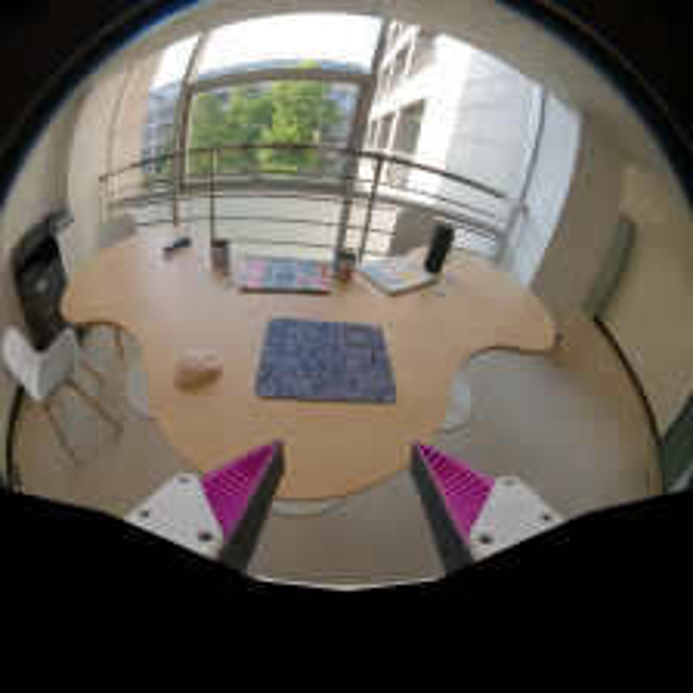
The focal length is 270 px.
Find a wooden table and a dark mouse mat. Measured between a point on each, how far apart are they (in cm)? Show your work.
Wooden table: at (187, 434), depth: about 42.4 cm
Dark mouse mat: at (326, 360), depth: about 62.0 cm
Gap in the image plane: about 28.6 cm
Depth gap = 62.0 - 42.4 = 19.6 cm
Total distance = sqrt(gap in the image plane^2 + depth gap^2) = sqrt(28.6^2 + 19.6^2) = 34.7 cm
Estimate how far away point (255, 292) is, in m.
0.774
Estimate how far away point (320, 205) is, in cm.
199.5
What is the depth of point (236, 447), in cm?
43.2
